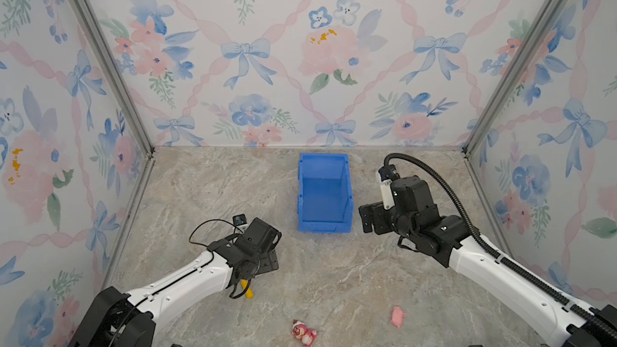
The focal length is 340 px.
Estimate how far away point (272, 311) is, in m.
0.864
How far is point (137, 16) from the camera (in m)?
0.890
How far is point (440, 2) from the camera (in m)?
0.871
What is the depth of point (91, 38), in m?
0.900
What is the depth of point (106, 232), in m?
0.994
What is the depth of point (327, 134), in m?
1.221
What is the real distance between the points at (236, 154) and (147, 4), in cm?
52.4
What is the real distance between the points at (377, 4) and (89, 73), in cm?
79.4
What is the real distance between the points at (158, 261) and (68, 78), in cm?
52.7
